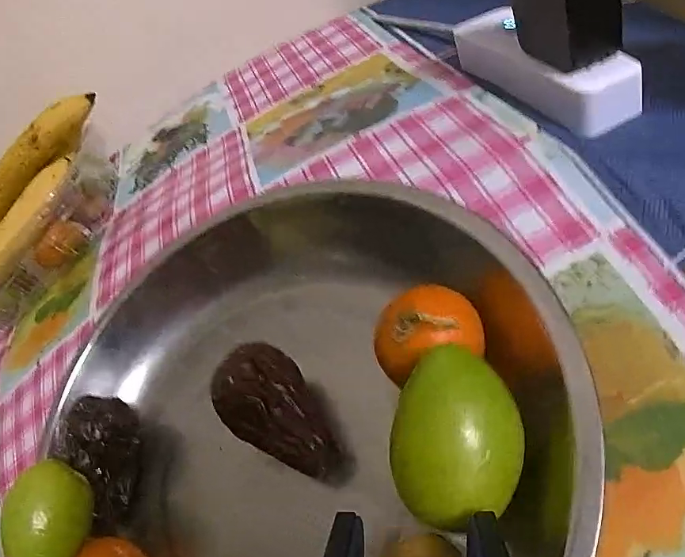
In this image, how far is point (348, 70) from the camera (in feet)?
1.112

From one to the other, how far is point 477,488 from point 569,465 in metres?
0.025

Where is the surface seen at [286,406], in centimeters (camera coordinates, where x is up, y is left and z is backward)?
(-4.2, 1.9, -15.6)

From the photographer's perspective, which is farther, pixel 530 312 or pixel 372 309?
pixel 372 309

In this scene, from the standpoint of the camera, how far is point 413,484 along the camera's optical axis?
117 millimetres

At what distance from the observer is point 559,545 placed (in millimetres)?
95

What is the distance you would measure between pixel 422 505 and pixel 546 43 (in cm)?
21.1

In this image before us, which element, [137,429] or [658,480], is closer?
[658,480]

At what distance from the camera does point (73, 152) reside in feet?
1.129

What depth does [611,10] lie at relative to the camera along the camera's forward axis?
17.9cm

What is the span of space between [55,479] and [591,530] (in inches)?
7.06

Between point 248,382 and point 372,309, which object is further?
point 372,309

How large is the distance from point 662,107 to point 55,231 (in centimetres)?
40.0

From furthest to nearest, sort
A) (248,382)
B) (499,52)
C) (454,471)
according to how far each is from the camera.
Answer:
(499,52) → (248,382) → (454,471)

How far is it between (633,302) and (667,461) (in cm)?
5.9

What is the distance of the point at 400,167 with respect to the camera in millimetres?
228

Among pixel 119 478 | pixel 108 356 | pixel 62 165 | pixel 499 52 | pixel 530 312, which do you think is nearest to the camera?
pixel 530 312

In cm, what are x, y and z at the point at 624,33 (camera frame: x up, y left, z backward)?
(18.3, -17.9, -26.5)

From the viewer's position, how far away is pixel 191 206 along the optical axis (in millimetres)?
289

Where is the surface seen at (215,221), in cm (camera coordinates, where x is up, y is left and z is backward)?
(2.8, 5.9, -22.0)

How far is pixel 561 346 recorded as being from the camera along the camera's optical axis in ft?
0.397

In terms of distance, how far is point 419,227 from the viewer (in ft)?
0.573

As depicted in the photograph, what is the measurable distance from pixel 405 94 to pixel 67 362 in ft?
0.829
